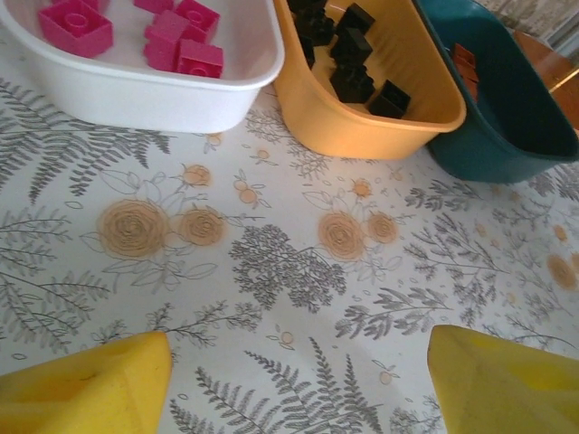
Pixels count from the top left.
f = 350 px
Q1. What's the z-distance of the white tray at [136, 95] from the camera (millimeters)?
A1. around 207 millimeters

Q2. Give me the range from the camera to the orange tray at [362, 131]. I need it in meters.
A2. around 0.263 meters

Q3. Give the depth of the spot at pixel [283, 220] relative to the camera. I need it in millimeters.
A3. around 260 millimeters

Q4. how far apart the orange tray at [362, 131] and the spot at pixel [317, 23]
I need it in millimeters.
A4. around 159 millimeters

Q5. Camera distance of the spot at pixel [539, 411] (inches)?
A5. around 2.1 inches

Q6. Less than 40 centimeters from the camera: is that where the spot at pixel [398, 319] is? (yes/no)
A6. yes

